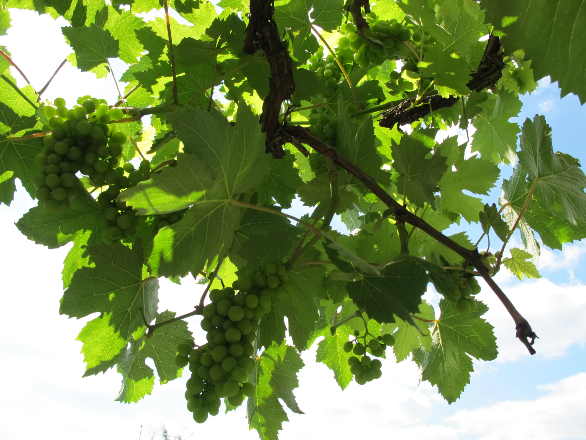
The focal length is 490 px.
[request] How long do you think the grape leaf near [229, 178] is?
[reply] 16.7 centimetres
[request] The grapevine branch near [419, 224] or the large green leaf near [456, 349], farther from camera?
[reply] The large green leaf
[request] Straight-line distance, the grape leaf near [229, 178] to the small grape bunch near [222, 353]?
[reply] 16.0 centimetres
